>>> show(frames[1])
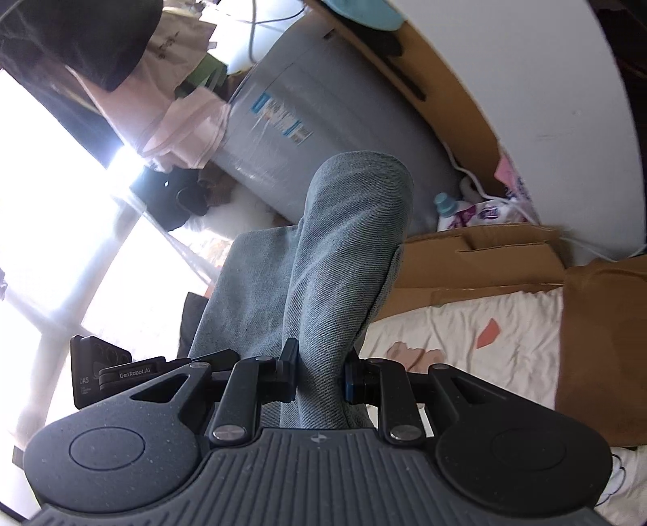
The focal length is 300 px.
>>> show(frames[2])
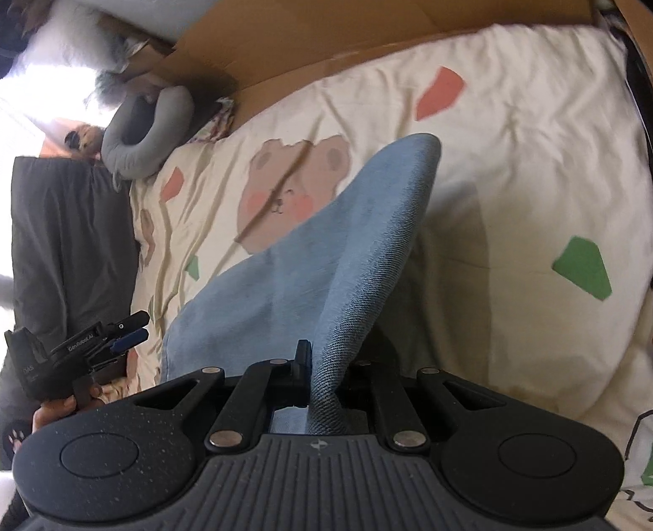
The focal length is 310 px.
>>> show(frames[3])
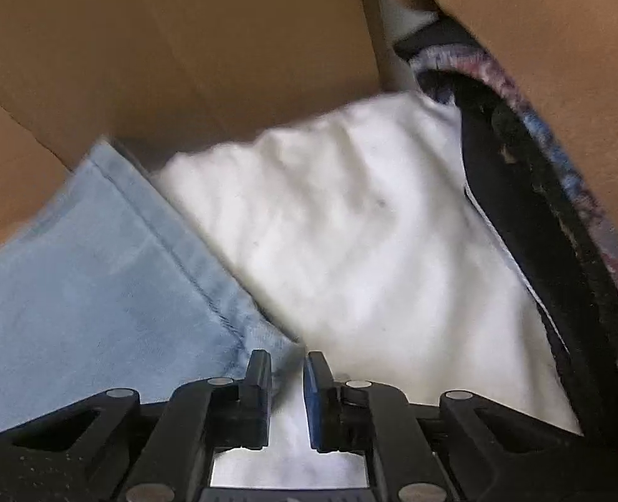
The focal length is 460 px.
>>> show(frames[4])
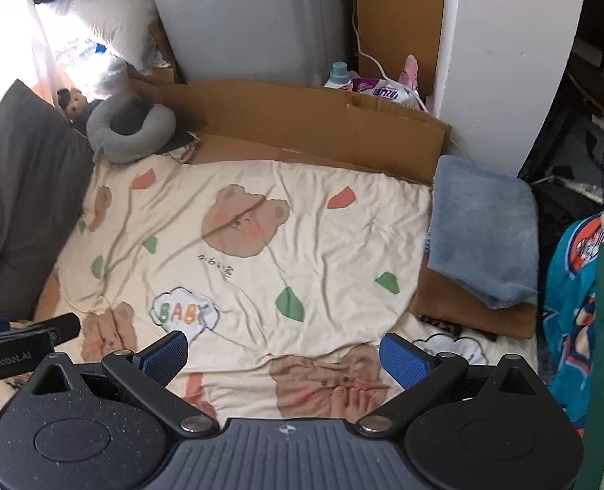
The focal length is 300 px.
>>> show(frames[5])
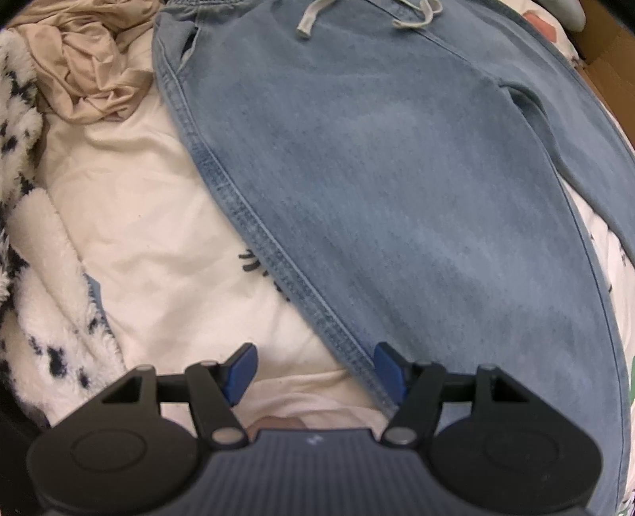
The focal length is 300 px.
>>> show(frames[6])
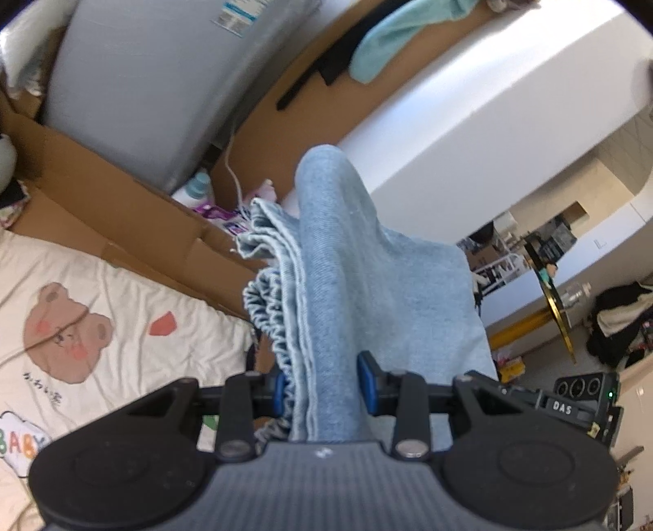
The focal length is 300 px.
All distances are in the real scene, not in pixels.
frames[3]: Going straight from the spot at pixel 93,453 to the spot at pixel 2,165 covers 317 millimeters.
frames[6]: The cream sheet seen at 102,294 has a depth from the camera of 530 millimeters.
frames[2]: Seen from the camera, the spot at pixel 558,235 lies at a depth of 199 millimeters.
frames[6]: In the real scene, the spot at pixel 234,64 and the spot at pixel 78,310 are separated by 586 millimeters, point to point.
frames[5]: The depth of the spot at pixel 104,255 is 161 millimeters.
